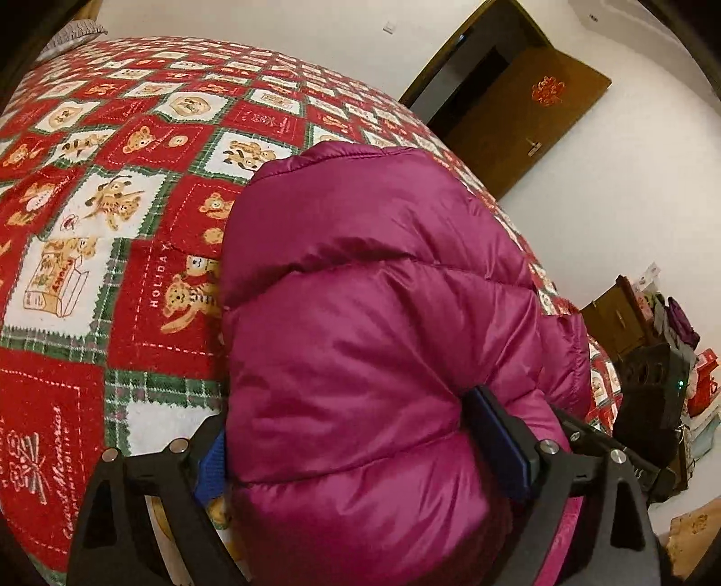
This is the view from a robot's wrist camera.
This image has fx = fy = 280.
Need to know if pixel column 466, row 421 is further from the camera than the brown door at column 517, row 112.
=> No
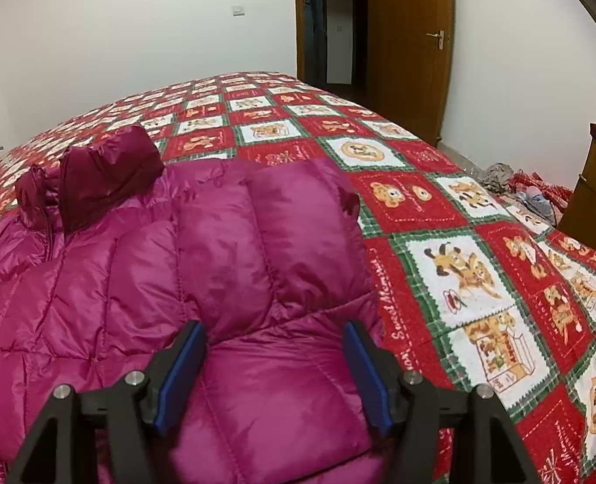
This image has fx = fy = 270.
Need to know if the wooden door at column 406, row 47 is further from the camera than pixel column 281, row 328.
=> Yes
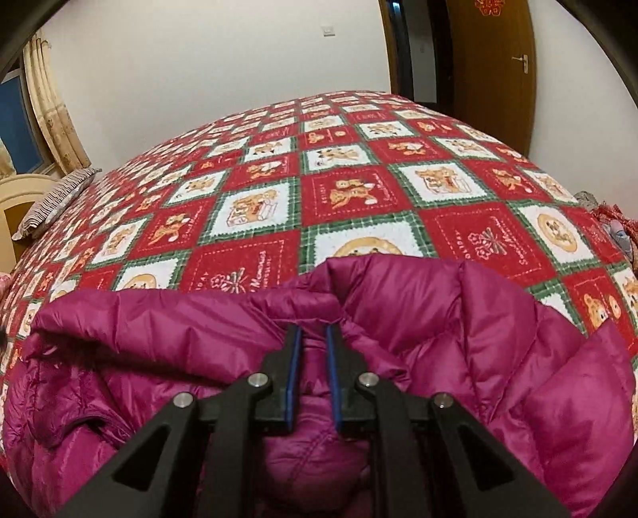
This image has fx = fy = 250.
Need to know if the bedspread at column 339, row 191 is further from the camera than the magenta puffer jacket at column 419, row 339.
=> Yes
